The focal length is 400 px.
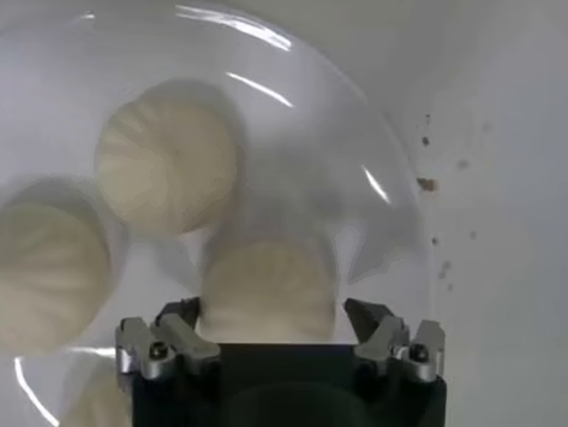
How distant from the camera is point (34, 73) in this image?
0.708 feet

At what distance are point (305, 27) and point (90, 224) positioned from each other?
0.18 metres

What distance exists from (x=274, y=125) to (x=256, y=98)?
0.02 meters

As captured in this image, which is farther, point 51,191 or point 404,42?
point 404,42

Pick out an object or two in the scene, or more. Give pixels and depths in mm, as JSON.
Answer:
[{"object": "plate", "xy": [372, 147], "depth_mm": 256}]

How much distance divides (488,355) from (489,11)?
238 millimetres

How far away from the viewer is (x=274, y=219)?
245 millimetres

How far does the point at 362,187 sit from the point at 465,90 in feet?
0.35

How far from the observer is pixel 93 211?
0.738 feet

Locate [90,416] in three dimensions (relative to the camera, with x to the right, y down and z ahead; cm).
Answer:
(-10.6, 11.2, 21.0)

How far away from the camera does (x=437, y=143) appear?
27.6 centimetres

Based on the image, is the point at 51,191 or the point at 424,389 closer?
the point at 424,389

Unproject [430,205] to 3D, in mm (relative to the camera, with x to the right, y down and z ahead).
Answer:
(96, -5, 269)

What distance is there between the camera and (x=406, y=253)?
0.26 meters

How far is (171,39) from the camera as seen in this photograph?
23.2cm

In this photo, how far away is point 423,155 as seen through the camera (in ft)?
0.90

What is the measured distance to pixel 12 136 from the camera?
0.705ft

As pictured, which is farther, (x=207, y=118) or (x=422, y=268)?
(x=422, y=268)
